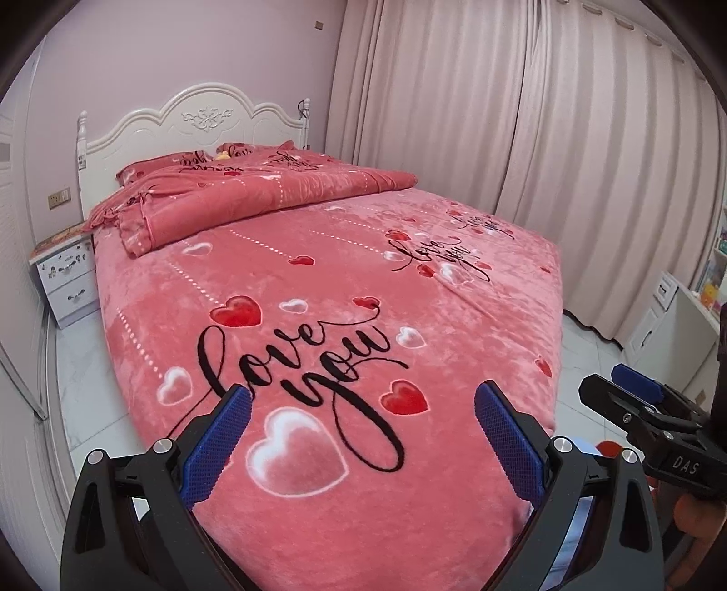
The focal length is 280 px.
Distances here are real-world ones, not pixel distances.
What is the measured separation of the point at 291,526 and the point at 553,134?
2041 millimetres

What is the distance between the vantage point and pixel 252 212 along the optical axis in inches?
33.02

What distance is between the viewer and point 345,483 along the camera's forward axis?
0.230 meters

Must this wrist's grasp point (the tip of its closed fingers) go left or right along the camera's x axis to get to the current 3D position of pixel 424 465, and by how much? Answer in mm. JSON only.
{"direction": "right", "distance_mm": 66}

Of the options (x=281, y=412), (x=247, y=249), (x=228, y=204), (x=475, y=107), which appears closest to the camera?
(x=281, y=412)

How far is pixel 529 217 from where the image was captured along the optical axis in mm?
1526

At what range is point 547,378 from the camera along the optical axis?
407 mm

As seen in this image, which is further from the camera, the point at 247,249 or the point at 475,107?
the point at 475,107

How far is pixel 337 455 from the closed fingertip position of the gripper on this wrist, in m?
0.168

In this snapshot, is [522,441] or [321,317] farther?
[321,317]

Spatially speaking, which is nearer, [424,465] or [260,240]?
[424,465]

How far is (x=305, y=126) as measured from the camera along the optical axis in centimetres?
202.2

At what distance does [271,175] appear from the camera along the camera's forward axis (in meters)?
0.882

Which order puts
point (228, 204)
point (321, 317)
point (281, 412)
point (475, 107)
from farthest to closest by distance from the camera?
point (475, 107)
point (228, 204)
point (321, 317)
point (281, 412)

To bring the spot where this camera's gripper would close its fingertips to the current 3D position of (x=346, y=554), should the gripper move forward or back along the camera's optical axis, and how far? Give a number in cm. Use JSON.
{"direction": "forward", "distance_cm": 4.0}

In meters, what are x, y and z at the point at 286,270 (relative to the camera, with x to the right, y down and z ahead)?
(-0.158, -0.089, 0.571)

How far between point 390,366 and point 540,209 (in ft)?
5.652

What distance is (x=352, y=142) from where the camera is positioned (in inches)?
79.95

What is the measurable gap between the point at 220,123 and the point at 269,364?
1971 millimetres

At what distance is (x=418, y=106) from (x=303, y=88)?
3.256 feet

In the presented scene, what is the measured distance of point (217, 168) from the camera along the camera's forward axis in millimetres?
1124

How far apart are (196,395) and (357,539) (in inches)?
9.48

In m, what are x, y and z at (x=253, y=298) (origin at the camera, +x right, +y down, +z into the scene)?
(-0.192, -0.026, 0.473)

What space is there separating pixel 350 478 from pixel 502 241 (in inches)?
41.76

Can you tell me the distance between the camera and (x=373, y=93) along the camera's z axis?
1.723m

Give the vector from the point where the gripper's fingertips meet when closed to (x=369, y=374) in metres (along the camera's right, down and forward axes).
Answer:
(0.011, 0.046, 0.234)

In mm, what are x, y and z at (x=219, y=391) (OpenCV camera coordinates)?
(-170, 94, 298)
